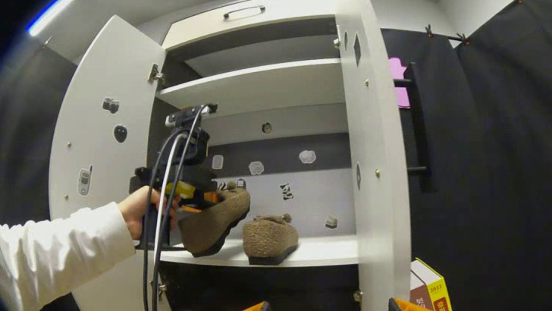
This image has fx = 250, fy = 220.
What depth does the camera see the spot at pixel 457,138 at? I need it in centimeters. 71.9 cm
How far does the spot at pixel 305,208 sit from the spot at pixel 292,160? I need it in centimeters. 17.4 cm
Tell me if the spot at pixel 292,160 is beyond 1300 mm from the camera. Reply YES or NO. NO
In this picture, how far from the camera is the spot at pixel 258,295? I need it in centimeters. 58.8 cm
